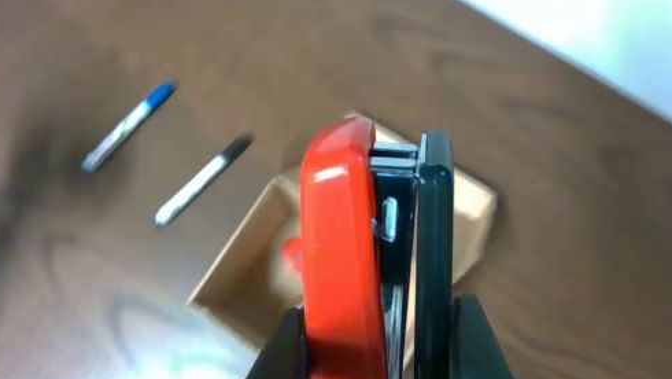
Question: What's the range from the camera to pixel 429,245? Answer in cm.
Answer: 6.9 cm

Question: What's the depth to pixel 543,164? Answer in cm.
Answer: 51.5 cm

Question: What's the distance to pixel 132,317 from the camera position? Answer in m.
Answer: 0.504 m

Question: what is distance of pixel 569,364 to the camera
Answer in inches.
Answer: 17.8 in

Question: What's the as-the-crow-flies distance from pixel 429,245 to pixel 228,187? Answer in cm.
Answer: 48.9 cm

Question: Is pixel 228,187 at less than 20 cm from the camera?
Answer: No

